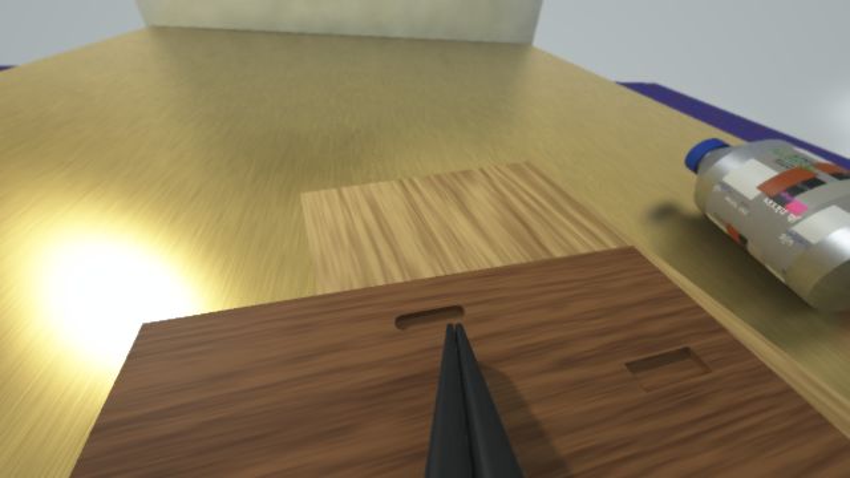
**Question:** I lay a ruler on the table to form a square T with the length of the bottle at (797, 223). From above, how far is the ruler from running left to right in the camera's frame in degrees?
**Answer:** 3 deg.

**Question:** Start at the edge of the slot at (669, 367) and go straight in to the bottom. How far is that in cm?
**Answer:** 0.3 cm.

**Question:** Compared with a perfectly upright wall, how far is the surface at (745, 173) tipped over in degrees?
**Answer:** 30 deg.

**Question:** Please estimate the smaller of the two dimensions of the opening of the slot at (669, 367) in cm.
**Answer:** 1.0 cm.

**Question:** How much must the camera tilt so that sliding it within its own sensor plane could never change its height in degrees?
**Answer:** 49 deg.

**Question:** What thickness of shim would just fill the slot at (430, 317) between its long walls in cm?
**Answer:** 0.7 cm.

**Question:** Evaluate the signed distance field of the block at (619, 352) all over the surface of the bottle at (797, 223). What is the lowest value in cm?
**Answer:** 10.0 cm.

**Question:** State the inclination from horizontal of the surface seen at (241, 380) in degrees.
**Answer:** 0 deg.

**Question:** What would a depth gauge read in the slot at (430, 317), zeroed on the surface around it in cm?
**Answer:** 0.3 cm.

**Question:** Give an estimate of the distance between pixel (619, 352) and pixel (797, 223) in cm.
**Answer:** 16.6 cm.

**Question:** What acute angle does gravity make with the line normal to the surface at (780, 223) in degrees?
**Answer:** 81 deg.

